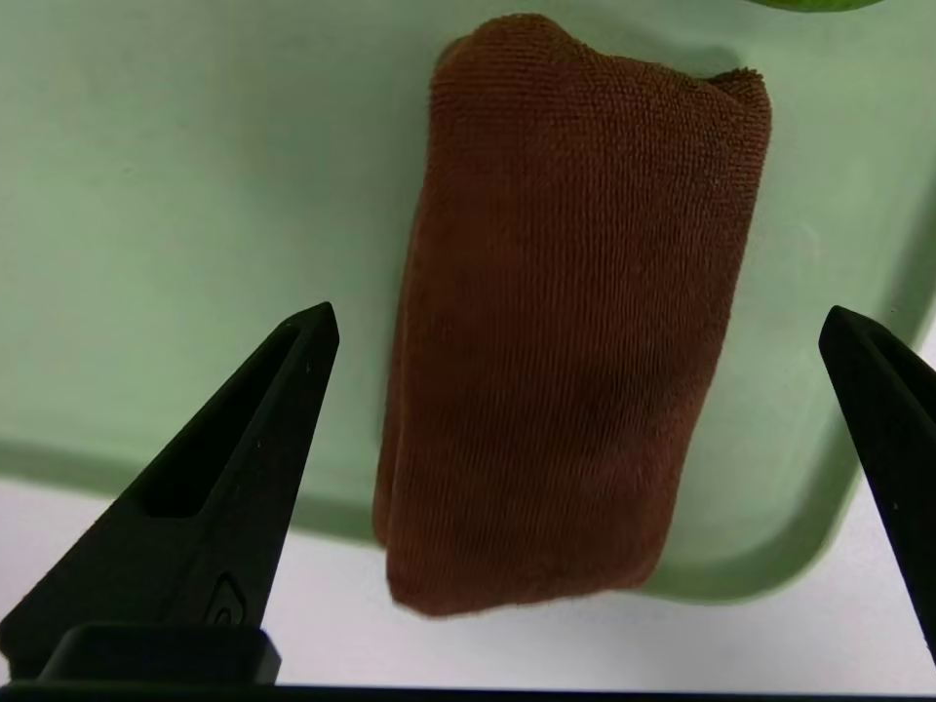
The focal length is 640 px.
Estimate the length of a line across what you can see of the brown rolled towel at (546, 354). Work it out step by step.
Physical size ≈ 12.9 cm
Edge pixels: (490, 608), (612, 57)
Apparent size = √((612 - 490)² + (608 - 57)²) = 564 px
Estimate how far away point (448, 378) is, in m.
0.14
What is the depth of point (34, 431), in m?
0.20
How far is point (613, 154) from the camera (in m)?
0.12
